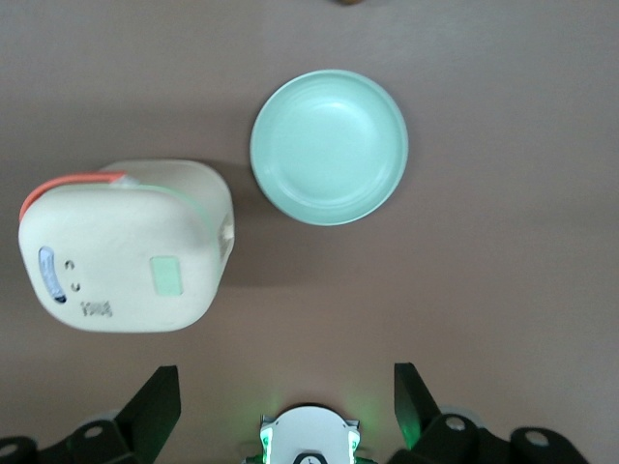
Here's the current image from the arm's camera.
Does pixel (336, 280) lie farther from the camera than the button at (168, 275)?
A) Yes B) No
A

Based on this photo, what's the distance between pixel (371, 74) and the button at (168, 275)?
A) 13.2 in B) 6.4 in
A

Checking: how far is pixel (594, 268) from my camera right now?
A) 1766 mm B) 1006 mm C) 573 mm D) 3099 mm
C

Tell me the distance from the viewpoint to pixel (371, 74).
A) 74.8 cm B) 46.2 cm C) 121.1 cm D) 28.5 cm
B

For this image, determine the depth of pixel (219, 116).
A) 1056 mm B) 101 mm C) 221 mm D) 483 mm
D

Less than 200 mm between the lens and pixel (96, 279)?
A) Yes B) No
B

